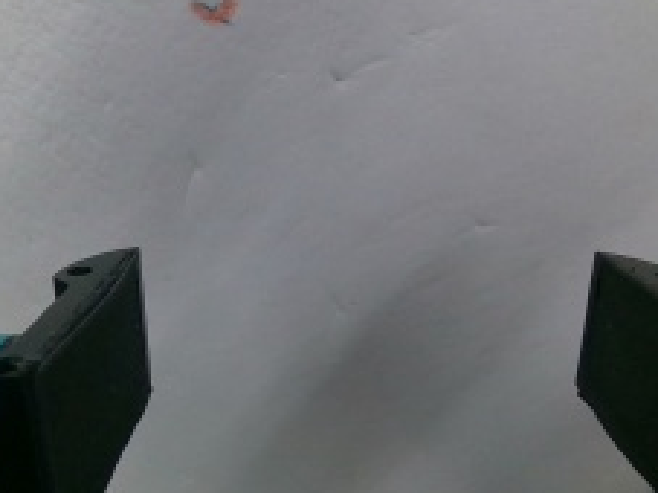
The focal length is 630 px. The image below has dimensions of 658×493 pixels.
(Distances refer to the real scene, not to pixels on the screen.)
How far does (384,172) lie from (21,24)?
8.4 cm

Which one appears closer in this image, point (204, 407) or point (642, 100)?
point (642, 100)

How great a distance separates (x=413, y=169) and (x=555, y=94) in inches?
1.25

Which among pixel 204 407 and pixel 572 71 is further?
pixel 204 407

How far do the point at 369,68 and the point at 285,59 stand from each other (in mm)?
17

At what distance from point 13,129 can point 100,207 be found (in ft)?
0.09

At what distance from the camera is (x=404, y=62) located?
0.13 meters

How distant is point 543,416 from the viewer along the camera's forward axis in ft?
0.47

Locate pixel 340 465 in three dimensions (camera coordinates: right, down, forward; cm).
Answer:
(0.3, 5.2, 15.0)

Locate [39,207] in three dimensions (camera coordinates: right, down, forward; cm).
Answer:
(-6.7, -0.9, 14.2)

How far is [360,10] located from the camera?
0.420ft

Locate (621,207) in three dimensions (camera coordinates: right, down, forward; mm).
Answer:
(60, -8, 133)

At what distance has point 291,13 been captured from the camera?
129 mm

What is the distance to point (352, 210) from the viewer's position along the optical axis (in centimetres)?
13.7

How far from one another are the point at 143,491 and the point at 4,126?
94 mm

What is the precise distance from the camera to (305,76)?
0.13m

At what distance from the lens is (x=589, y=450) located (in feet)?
0.48

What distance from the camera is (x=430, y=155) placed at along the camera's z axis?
0.13 meters

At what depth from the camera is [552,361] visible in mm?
141

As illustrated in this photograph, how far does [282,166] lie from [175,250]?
0.103ft
